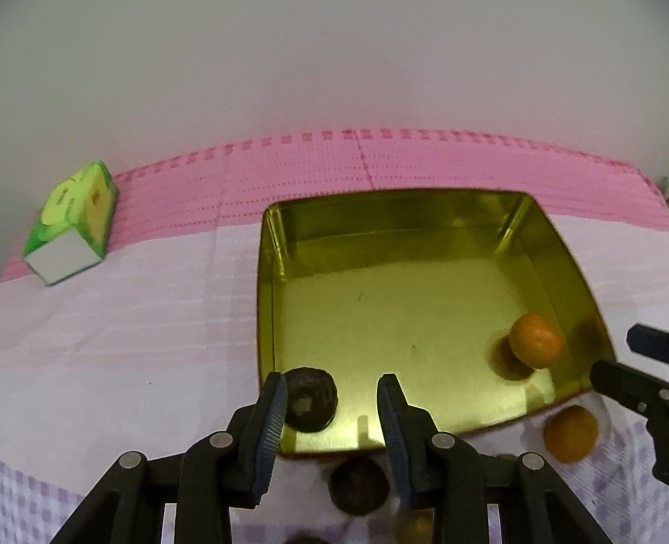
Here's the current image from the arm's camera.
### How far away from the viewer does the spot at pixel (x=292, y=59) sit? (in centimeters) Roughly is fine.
30 centimeters

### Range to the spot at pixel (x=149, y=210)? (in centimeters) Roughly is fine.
31 centimeters

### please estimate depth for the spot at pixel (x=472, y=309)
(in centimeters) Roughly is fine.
22 centimeters

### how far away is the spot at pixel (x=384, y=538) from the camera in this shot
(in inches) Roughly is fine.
5 inches

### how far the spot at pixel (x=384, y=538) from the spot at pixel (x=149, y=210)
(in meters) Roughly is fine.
0.38 meters

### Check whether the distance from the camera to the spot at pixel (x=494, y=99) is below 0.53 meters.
yes

